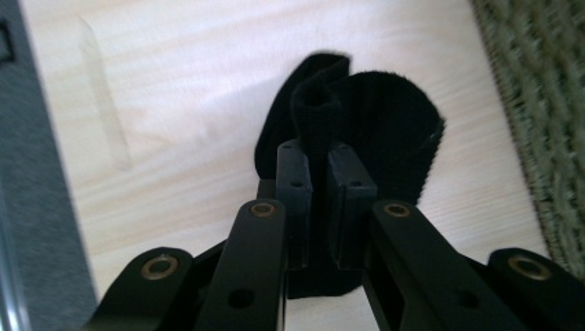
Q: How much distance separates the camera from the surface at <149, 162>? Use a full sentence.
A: The surface at <149, 162> lies at roughly 162 millimetres from the camera.
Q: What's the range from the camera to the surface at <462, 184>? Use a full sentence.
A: From the viewpoint of this photo, the surface at <462, 184> is 162 millimetres away.
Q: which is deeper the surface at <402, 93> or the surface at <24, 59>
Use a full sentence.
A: Of the surface at <402, 93> and the surface at <24, 59>, the one sitting further away is the surface at <24, 59>.
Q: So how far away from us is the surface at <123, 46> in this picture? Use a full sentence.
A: The surface at <123, 46> appears at a camera distance of 165 millimetres.
